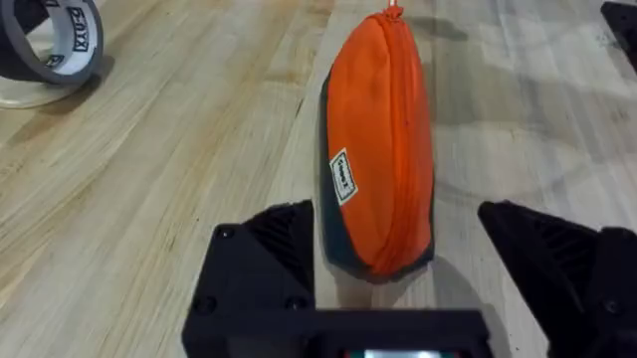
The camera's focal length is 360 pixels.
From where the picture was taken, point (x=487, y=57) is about 0.436 meters away.
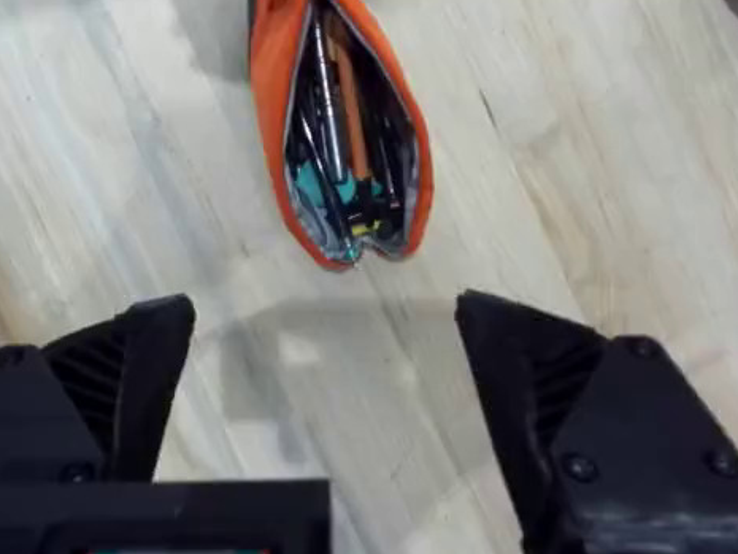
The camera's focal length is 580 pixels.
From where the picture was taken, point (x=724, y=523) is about 0.103 meters away.
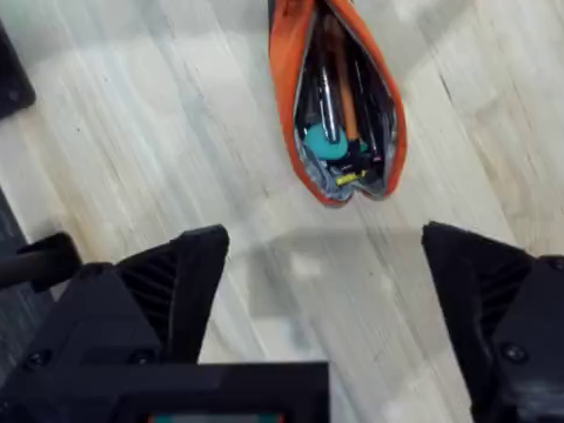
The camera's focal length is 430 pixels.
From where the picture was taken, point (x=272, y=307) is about 0.440 meters away.
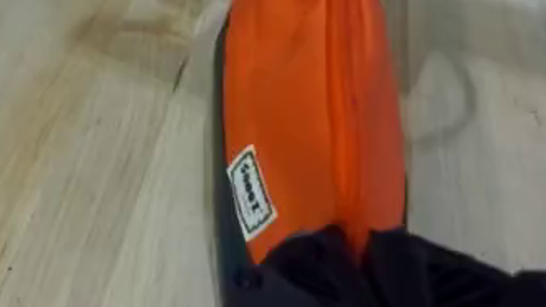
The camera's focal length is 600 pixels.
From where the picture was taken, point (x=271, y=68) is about 0.266 meters away.
